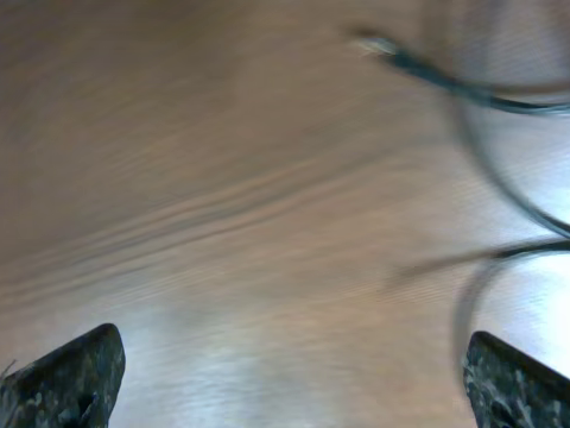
Question: How far from the camera would you say pixel 175,168 is?
Options: 47.4 cm | 90.8 cm | 24.7 cm
Answer: 24.7 cm

Question: From the camera, how far is pixel 251,397?
Options: 44.2 cm | 31.5 cm
Answer: 31.5 cm

Question: In terms of distance from the camera, by what margin does pixel 151,398 exceed pixel 289,367?
Options: 16.4 cm | 7.5 cm | 11.1 cm | 5.1 cm
Answer: 5.1 cm

Question: What distance is pixel 278,342 from the camera at?
Options: 20.1 cm | 28.5 cm | 40.5 cm | 14.2 cm
Answer: 28.5 cm

